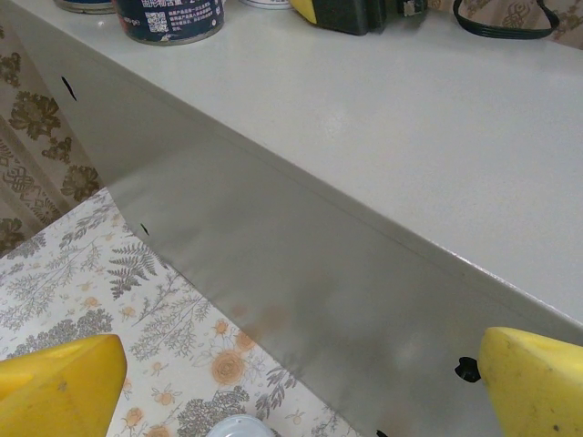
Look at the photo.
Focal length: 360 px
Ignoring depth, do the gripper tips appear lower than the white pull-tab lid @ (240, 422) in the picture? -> no
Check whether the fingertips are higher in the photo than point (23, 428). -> yes
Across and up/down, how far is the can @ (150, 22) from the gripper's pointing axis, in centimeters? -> 9.5 left; 8.7 up
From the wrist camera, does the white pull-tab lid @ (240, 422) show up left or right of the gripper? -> left
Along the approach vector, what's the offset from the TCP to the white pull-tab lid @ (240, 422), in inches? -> 6.2
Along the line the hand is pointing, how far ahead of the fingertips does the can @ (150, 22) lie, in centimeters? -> 18.8
